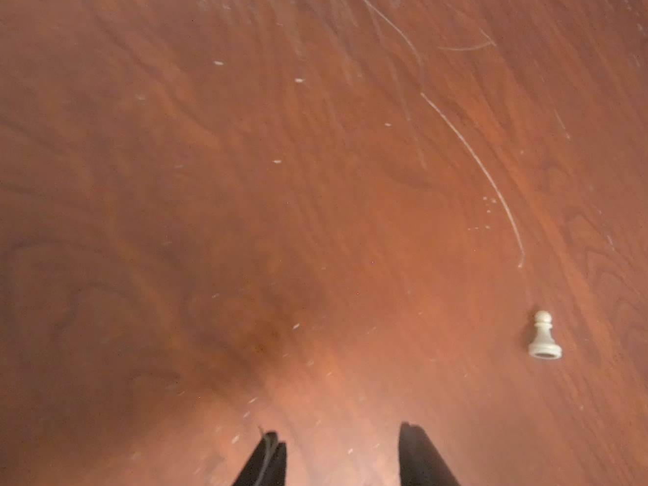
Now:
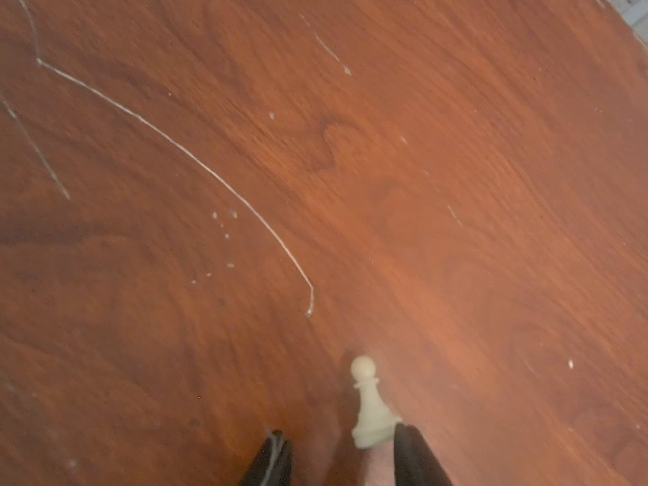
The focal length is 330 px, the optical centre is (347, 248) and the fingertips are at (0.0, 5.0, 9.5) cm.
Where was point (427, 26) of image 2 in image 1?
[622, 119]
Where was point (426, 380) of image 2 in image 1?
[572, 329]
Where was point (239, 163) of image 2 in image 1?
[501, 174]
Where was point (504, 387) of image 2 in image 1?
[615, 354]
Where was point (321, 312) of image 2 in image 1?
[525, 269]
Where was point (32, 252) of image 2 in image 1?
[406, 189]
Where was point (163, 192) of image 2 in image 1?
[464, 178]
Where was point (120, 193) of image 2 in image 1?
[445, 172]
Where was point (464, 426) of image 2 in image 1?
[587, 364]
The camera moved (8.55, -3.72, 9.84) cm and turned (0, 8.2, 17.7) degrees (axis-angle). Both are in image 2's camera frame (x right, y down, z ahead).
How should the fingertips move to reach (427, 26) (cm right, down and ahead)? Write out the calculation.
In image 1: (622, 119)
Lens distortion: small
With the camera's turn undone = (622, 119) rotated by (0, -8.2, -17.7) degrees = (505, 67)
Shift in x = 505 - 427 = 78 px
Pixels from centre = 505 - 347 = 158 px
Depth = (focal length * move right - pixels from centre * move ahead) / shift = (330 * 8.55 - 158 * 9.84) / 78 = (2821.5 - 1554.72) / 78 = 1266.78 / 78 = 16.2 cm
Right of the camera ~ 3.9 cm
Down from the camera ~ -10.2 cm
Offset = (right, down, depth) - fingertips = (3.9, -10.2, 16.2) - (0.0, 5.0, 9.5) = (3.9, -15.2, 6.7) cm
Between the fingers? no
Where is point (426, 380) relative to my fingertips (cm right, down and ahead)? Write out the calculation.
In image 1: (572, 329)
Lens distortion: small
With the camera's turn undone = (572, 329) rotated by (0, -8.2, -17.7) degrees = (521, 263)
Shift in y = 263 - 380 = -117 px
Pixels from centre = 263 - 248 = 15 px
Depth = (focal length * move down - pixels from centre * move ahead) / shift = (330 * (-3.72) - 15 * 9.84) / (-117) = (-1227.6 - 147.6) / (-117) = -1375.2 / (-117) = 11.8 cm
Right of the camera ~ 2.8 cm
Down from the camera ~ 4.4 cm
Offset = (right, down, depth) - fingertips = (2.8, 4.4, 11.8) - (0.0, 5.0, 9.5) = (2.8, -0.6, 2.3) cm
Between the fingers? no
